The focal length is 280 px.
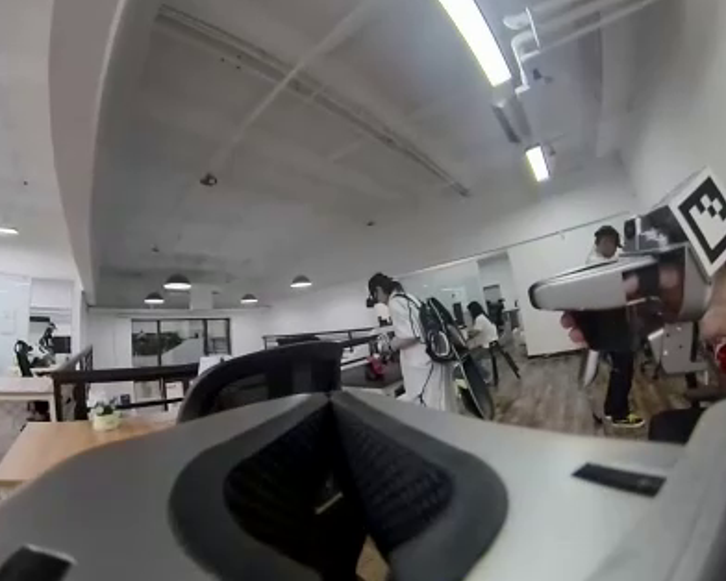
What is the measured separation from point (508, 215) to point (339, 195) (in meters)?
3.175

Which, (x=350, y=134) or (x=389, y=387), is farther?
(x=350, y=134)

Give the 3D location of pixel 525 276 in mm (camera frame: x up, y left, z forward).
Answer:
(203, -3022, 4975)

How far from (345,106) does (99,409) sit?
3129 mm

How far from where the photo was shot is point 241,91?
212.8cm

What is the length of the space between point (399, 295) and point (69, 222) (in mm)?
2762

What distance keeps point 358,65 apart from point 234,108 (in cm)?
134.4

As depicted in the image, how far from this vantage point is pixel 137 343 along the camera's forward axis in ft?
15.478

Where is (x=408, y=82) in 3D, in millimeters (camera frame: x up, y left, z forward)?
(2076, -524, 2382)

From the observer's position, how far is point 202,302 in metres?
5.222

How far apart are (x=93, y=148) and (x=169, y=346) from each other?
536.0 cm

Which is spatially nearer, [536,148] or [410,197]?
[536,148]

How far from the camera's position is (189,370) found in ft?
5.681

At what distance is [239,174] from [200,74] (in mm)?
1800

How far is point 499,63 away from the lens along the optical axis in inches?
62.48

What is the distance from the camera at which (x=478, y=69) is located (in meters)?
2.272

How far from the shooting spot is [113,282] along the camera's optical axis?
15.586 feet

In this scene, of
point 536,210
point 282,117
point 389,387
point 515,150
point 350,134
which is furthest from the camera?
point 536,210

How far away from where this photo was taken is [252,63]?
1.747 metres

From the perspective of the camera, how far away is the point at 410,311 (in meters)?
1.992

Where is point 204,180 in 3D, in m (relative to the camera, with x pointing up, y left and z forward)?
(1.181, 1.698, 2.556)

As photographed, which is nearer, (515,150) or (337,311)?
(515,150)

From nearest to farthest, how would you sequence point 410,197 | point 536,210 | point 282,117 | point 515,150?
point 282,117 < point 515,150 < point 536,210 < point 410,197
